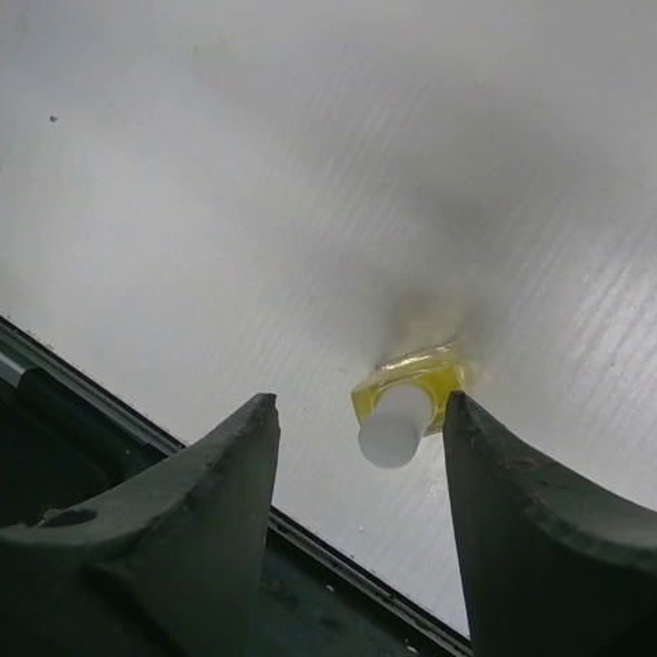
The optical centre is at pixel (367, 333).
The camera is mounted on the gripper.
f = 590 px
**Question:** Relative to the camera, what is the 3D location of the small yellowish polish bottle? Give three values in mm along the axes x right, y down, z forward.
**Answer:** (9, 18, 166)

